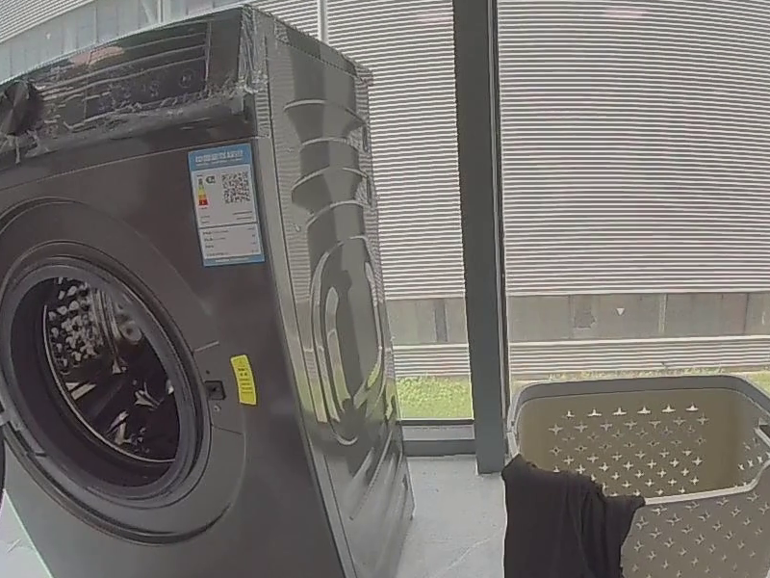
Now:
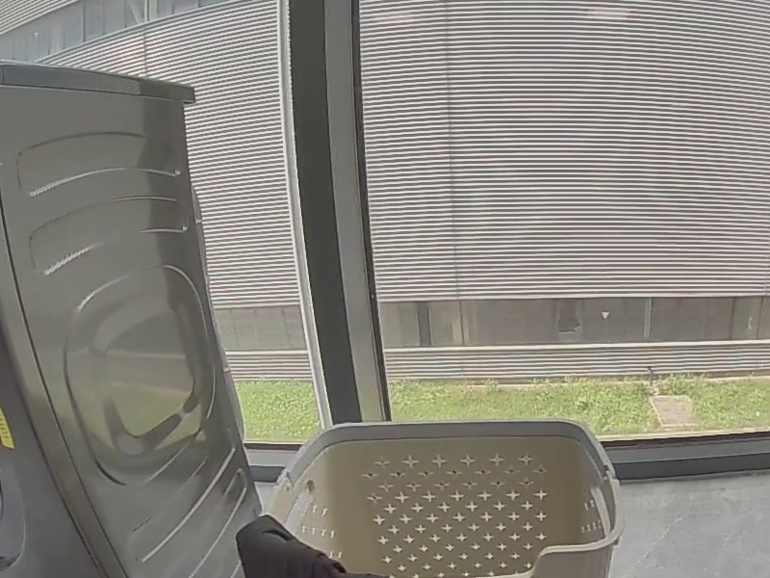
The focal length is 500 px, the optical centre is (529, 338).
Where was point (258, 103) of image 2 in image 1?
[401, 93]
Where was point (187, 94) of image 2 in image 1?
[368, 78]
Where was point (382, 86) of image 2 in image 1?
[524, 83]
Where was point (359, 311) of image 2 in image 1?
[501, 289]
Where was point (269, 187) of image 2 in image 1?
[409, 172]
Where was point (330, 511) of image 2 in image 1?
hidden
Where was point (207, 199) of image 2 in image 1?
hidden
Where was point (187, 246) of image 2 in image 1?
[371, 221]
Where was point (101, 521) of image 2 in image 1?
[331, 479]
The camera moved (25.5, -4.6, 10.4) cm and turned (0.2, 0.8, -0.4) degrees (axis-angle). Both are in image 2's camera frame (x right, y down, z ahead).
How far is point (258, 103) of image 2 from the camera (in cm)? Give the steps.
Same point in image 1: (401, 93)
Lens distortion: too large to triangulate
Estimated depth ≈ 84.9 cm
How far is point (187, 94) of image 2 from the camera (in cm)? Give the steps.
Same point in image 1: (368, 78)
Lens distortion: too large to triangulate
Estimated depth ≈ 62.1 cm
